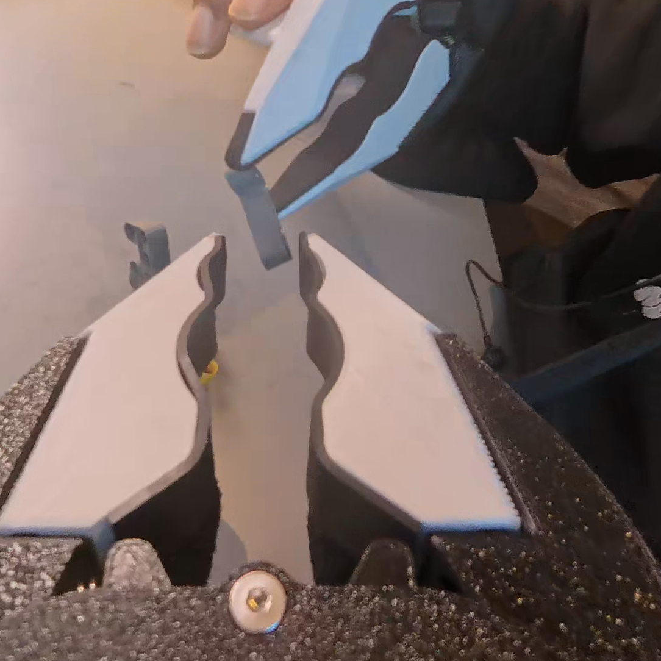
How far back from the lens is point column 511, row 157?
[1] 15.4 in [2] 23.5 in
[1] 15.4 in
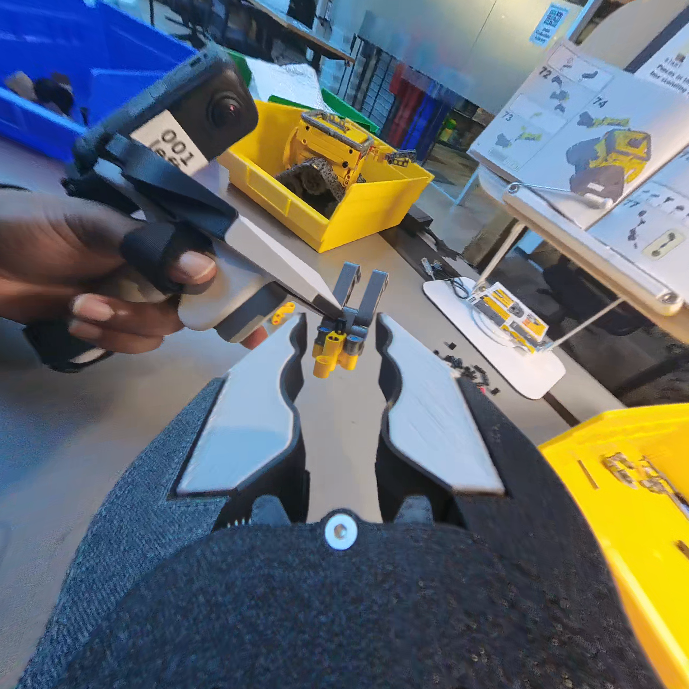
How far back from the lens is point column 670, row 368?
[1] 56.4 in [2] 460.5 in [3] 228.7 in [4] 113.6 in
[1] 56.4 in
